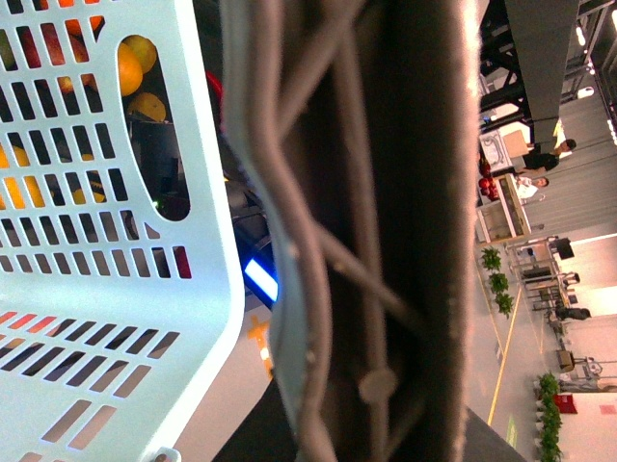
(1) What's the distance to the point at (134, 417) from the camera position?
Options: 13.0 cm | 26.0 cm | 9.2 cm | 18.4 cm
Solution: 18.4 cm
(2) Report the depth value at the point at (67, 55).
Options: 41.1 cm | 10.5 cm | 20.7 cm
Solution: 20.7 cm
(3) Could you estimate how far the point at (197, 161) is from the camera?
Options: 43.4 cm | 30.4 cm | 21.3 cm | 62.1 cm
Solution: 21.3 cm
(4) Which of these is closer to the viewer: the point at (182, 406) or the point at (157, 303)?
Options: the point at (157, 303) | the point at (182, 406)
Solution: the point at (182, 406)
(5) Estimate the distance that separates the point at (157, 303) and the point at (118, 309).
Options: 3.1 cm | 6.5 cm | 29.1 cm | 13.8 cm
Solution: 3.1 cm
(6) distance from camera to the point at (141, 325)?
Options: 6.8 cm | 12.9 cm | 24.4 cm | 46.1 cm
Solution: 24.4 cm
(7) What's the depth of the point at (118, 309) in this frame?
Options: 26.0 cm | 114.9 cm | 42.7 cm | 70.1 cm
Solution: 26.0 cm
